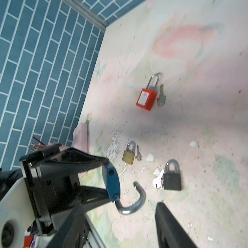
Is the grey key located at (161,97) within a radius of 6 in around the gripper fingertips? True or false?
false

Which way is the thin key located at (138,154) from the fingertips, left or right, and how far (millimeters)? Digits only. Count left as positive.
-56

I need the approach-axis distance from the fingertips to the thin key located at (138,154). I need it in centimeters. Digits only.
24.0

